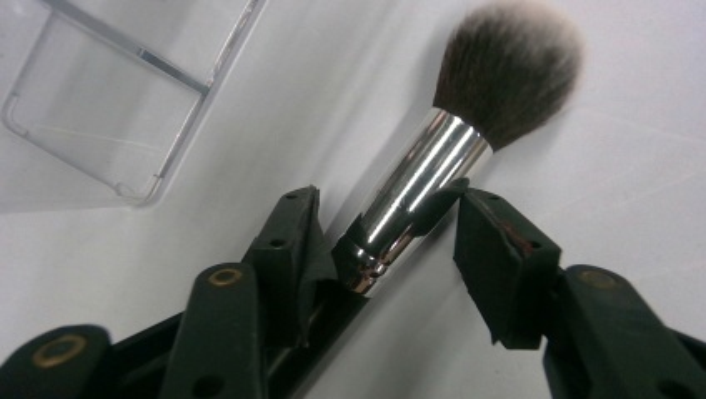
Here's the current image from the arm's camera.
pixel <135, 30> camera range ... 4 inches
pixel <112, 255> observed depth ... 4 inches
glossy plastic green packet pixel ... not in the image
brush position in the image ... <467, 142>
